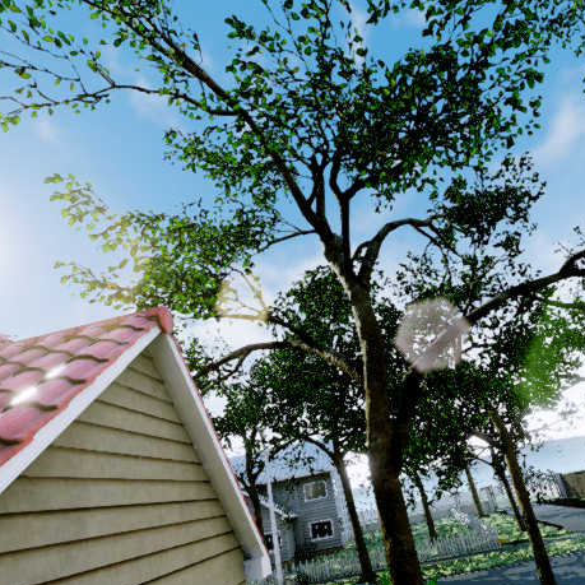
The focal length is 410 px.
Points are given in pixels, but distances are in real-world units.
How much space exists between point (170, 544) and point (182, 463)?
1.03 meters

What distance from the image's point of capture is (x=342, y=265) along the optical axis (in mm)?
7742

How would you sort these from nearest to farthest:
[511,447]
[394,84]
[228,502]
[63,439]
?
[63,439] < [394,84] < [228,502] < [511,447]

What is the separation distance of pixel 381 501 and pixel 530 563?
57.8 feet

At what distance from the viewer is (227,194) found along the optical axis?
11442 millimetres

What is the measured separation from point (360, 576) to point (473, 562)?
5.74m

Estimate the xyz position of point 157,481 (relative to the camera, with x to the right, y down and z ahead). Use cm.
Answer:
(-158, 226, 489)

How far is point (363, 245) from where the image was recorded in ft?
29.2

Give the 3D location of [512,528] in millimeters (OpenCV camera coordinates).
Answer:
(15419, 16429, 26251)

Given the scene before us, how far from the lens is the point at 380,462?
5675mm

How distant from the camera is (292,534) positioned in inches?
1265

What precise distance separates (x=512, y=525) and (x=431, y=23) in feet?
110

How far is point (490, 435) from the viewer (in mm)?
12939

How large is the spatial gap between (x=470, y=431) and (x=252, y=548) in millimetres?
8833

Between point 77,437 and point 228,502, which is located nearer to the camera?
point 77,437

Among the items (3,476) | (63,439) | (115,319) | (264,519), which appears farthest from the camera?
(264,519)

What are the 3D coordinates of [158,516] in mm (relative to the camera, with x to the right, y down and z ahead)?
(-1518, 2599, 4701)

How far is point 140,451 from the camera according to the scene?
15.4 feet

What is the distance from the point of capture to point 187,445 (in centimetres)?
584

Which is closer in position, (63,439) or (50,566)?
(50,566)

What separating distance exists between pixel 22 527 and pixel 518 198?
1324 centimetres

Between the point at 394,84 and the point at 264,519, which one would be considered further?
the point at 264,519

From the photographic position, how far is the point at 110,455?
4.22 m
